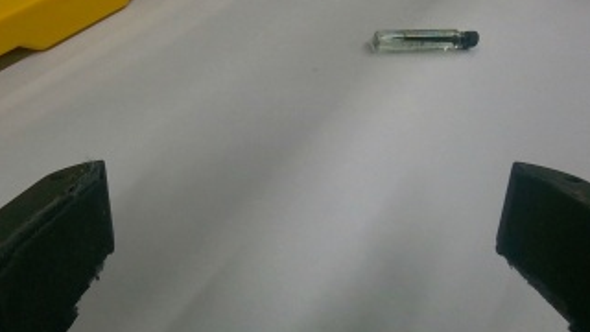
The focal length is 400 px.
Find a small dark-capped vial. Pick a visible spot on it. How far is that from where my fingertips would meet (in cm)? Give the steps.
Where the fingertips would meet: at (303, 176), depth ≈ 11.4 cm
Small dark-capped vial: at (391, 41), depth ≈ 19.4 cm
Forward = object depth - fingertip depth = 19.4 - 11.4 = 8.0 cm
Right of the fingertips ≈ 5.0 cm
Down from the fingertips ≈ -6.0 cm
Distance = sqrt(forward^2 + right^2 + down^2) = sqrt(8.0^2 + 5.0^2 + (-6.0)^2) = 11.2 cm
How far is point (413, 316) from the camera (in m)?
0.128
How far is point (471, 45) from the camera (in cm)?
19.9
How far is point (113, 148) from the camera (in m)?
0.159
